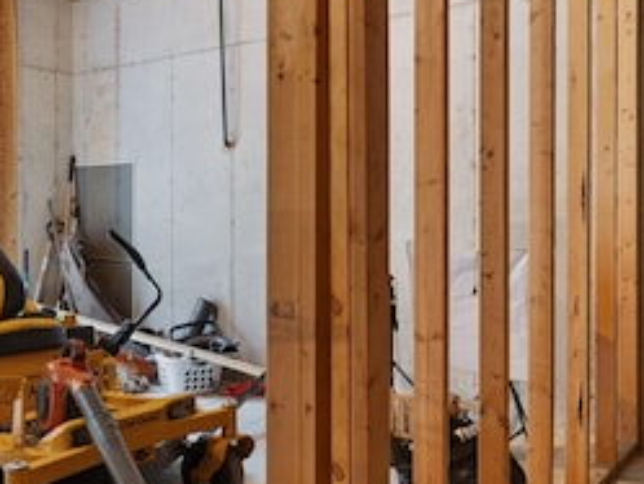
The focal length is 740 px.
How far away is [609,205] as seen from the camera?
10.7ft

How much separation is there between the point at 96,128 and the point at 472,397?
12.4 feet

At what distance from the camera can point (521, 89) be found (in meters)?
3.91

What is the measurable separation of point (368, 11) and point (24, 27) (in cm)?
533

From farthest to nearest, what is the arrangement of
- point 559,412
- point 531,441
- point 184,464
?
point 559,412 → point 184,464 → point 531,441

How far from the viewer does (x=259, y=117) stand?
5122 mm

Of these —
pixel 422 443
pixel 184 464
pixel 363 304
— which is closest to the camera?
pixel 363 304

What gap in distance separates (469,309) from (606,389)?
834 mm

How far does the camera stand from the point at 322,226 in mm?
1453

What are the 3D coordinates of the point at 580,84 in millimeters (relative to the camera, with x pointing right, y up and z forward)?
(1035, 628, 2875)

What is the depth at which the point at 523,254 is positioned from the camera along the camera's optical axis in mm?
3748

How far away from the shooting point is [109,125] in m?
6.00

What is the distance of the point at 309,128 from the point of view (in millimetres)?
1432

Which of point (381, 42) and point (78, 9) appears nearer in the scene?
point (381, 42)

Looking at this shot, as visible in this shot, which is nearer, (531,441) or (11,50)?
(531,441)

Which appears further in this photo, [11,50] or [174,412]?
[11,50]

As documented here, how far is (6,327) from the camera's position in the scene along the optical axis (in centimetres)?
297

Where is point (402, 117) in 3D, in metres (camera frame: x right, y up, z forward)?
(0.49, 0.75, 4.42)

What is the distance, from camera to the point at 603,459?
3256mm

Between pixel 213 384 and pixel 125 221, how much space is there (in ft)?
6.29

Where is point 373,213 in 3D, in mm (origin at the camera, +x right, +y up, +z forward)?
(107, 57, 1469)

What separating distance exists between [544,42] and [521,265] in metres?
1.49

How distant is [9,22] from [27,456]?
176 inches
